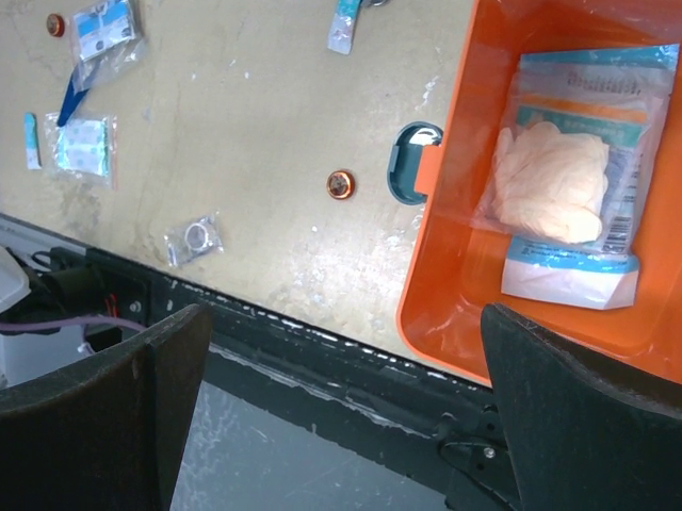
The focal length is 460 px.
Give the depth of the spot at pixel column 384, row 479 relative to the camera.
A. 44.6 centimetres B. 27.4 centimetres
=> A
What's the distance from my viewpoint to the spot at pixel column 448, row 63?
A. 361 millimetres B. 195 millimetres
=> A
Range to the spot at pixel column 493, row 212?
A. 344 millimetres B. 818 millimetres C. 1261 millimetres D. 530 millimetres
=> A
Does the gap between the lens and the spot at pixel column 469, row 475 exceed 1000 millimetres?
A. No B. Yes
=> A
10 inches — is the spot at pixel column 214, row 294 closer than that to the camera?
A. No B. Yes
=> A
